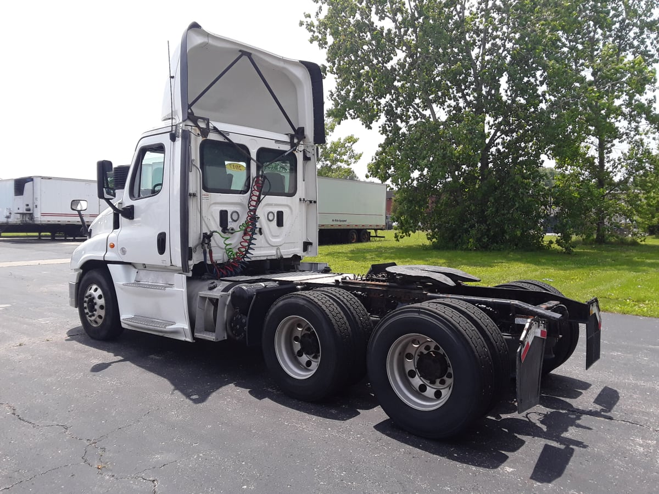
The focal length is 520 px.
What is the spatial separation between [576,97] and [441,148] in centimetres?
560

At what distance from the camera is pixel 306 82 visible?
287 inches

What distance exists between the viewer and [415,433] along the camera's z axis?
13.2 feet

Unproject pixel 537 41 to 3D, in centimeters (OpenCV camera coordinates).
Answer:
(830, -819, 2064)

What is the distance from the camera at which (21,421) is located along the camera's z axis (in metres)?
4.40

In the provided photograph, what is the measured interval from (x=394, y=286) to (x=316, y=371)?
44.2 inches

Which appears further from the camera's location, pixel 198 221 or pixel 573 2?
pixel 573 2

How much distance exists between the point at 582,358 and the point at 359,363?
320 centimetres

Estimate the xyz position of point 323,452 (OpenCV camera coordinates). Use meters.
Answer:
(-0.04, 1.50, 3.78)

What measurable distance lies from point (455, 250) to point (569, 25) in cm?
1025

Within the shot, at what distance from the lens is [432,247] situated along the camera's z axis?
24.8m

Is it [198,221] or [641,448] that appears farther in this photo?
[198,221]

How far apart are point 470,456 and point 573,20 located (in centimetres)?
2212

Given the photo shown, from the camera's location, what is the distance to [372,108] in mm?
24297

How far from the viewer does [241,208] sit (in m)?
6.57

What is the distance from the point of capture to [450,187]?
23.3 metres

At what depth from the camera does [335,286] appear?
5582 millimetres

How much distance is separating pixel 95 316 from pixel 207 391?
2785mm

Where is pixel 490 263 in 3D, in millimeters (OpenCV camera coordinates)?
(5639, 569, 18188)

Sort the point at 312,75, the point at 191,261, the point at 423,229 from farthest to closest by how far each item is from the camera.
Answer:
the point at 423,229, the point at 312,75, the point at 191,261

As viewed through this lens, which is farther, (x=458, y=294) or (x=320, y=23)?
(x=320, y=23)

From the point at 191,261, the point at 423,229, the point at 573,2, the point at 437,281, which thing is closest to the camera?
the point at 437,281

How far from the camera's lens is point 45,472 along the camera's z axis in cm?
351
